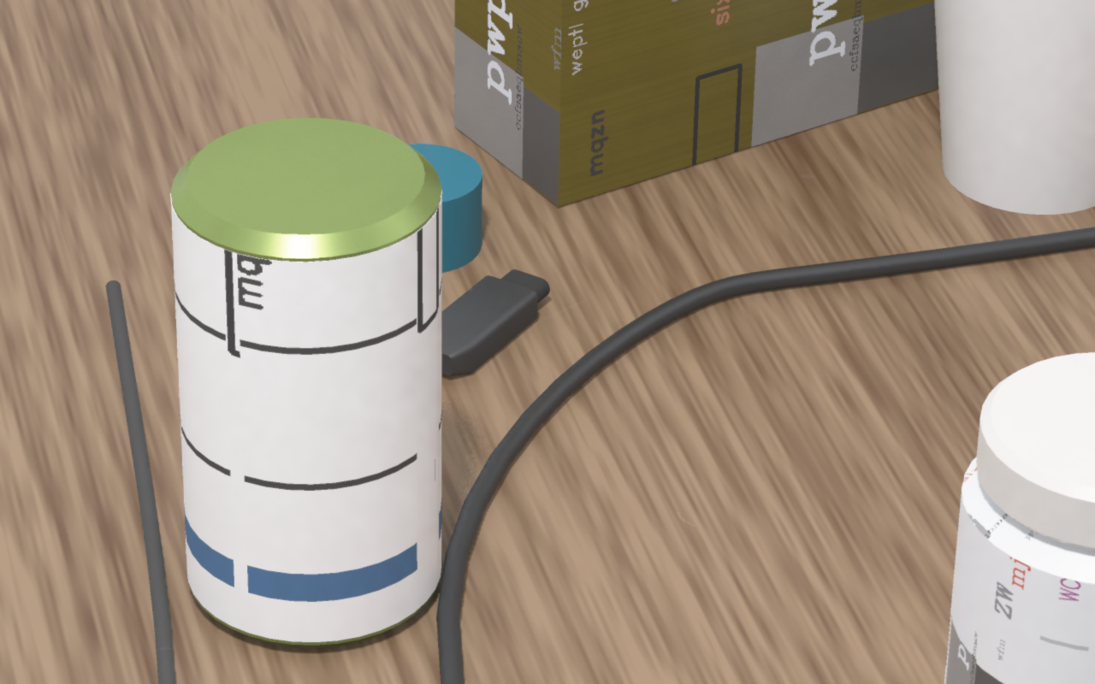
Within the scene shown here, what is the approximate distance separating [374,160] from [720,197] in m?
0.252

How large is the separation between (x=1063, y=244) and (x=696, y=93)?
0.402 ft

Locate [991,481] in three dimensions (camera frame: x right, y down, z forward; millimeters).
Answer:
(91, 29, 768)

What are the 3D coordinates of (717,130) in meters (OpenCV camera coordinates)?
(0.053, -0.066, 1.165)

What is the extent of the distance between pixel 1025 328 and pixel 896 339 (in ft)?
0.127

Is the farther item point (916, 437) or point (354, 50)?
point (354, 50)

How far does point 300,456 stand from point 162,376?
15.3cm

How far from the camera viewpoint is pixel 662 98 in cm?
114.6

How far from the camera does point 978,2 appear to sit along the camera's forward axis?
3.636ft

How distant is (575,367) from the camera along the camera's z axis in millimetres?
1056

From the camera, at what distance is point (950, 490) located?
101.7 cm

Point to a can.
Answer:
[310,379]

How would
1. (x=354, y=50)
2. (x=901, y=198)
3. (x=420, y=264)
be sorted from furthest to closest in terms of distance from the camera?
(x=354, y=50) > (x=901, y=198) > (x=420, y=264)

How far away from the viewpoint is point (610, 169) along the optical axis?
3.765 ft

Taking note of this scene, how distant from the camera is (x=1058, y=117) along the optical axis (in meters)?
1.122

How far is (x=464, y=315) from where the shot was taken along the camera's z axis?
106.9 cm

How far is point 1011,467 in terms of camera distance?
2.492 ft

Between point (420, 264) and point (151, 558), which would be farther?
point (151, 558)
